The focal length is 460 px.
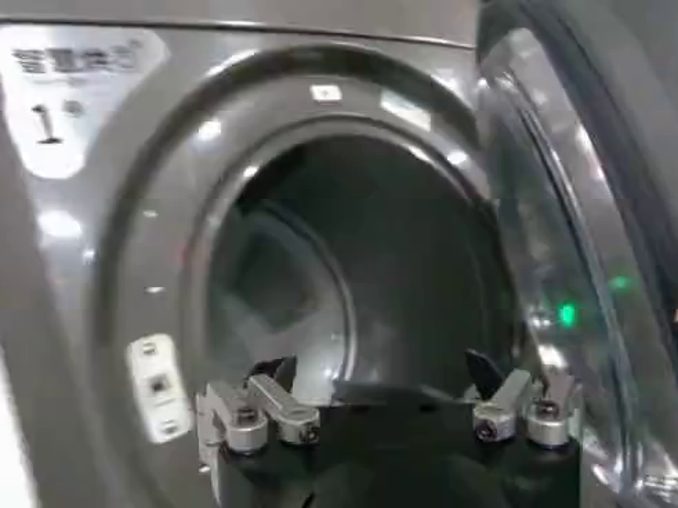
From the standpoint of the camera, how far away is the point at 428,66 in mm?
552

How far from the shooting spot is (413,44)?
553 millimetres

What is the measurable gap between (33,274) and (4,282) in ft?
0.074

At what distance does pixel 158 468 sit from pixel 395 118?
42.3 cm

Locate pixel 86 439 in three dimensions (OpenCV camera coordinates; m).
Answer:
(-0.184, 0.136, 0.340)

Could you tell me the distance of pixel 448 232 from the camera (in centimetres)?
56.7

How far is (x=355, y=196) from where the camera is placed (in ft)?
1.698

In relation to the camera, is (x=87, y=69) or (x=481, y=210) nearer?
(x=87, y=69)

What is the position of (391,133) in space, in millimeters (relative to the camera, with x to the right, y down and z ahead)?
(62, -140, 529)

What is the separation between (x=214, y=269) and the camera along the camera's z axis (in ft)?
1.364

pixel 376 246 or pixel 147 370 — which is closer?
pixel 147 370

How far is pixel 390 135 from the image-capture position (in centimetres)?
52.7

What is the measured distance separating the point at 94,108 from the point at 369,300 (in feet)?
1.064

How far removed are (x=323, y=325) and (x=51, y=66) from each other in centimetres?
33.4

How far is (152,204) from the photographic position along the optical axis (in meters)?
0.390

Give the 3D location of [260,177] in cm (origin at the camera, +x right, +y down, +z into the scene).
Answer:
(-7.7, -7.5, 45.5)

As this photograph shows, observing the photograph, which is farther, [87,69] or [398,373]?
[398,373]

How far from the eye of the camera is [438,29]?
0.583 meters

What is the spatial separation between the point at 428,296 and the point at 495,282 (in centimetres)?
9.9

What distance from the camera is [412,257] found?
1.804 feet

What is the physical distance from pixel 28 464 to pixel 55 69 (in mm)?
302
